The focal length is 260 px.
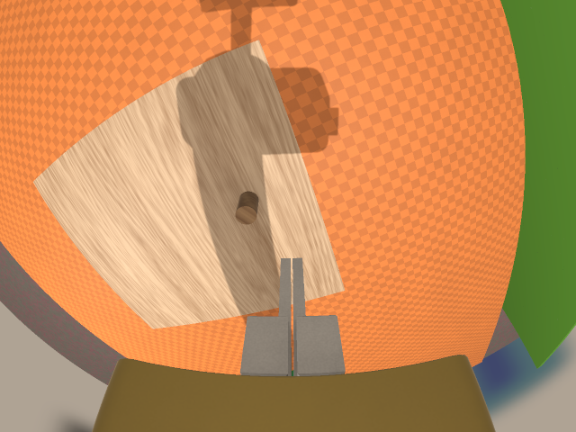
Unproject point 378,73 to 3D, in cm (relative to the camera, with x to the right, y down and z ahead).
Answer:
(7.8, -12.3, 19.3)

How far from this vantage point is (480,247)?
311 millimetres

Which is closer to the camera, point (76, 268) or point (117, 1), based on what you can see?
point (117, 1)

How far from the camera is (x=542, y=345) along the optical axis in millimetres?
444

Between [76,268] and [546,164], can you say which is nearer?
[76,268]

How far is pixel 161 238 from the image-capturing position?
27.8 centimetres

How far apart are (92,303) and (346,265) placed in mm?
430

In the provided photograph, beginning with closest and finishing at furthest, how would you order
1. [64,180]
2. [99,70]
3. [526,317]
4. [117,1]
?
[117,1]
[99,70]
[64,180]
[526,317]

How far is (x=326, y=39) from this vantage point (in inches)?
7.00

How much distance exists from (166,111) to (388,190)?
22.9 cm

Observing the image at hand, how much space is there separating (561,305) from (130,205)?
2.862ft

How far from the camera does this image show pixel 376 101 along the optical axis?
207 millimetres

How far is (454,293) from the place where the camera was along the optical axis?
364mm

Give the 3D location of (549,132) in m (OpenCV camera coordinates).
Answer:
(0.481, -0.153, 0.290)

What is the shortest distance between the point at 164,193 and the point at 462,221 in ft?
1.155

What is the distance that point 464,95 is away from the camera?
19.9 cm

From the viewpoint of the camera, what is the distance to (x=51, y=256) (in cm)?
29.4
